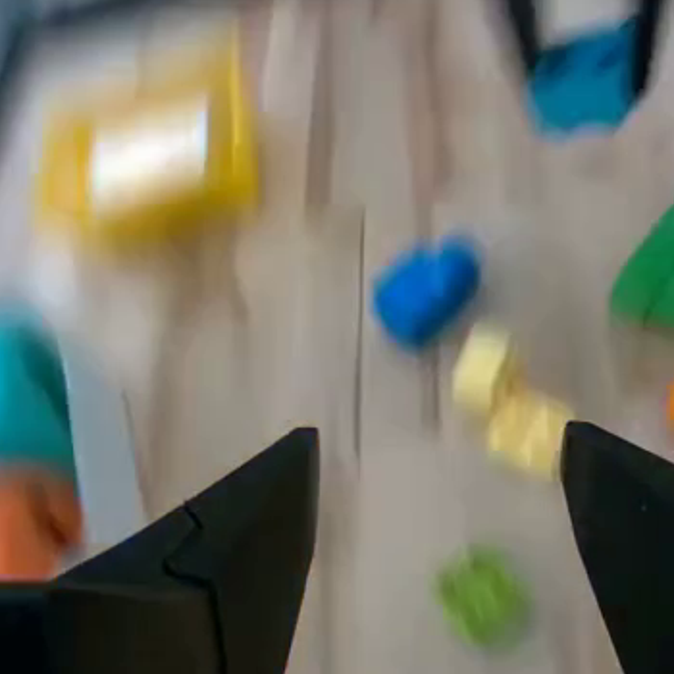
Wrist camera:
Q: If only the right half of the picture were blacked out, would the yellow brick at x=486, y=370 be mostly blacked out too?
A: yes
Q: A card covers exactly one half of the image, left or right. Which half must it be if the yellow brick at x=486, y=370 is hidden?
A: right
